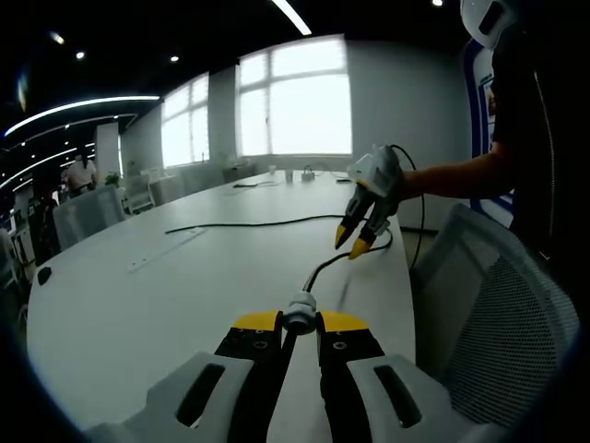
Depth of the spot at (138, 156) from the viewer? 405.3cm
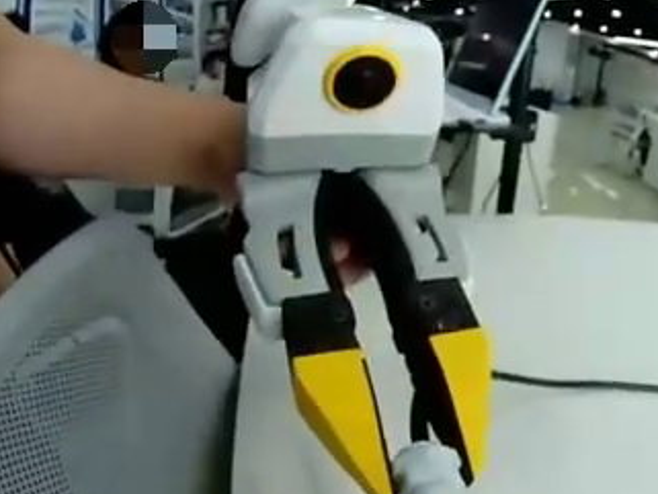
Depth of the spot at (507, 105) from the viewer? 67.3cm
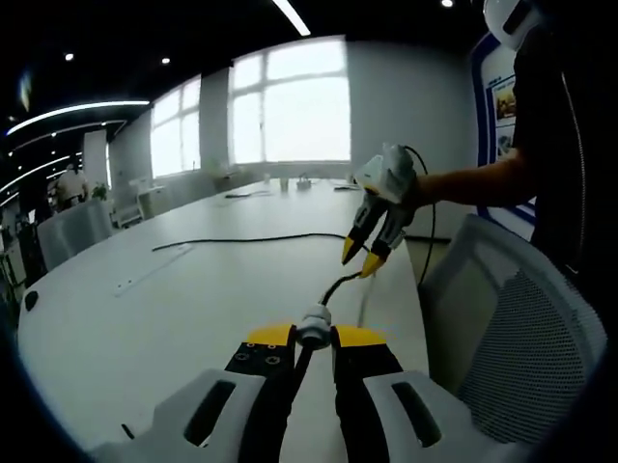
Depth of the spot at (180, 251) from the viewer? 49.7cm
